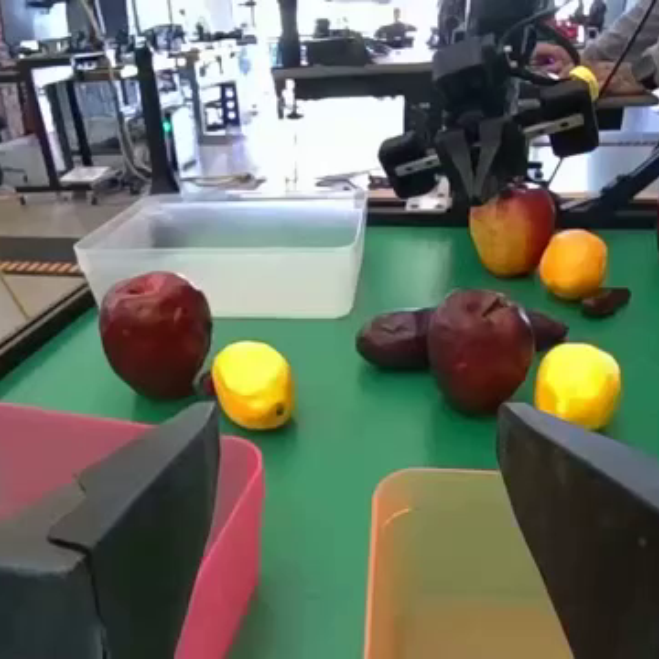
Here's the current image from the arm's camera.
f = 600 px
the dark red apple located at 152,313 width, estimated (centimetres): 7.2
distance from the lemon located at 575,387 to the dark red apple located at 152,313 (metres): 0.261
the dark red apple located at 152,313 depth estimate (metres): 0.380
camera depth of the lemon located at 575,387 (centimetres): 34.2
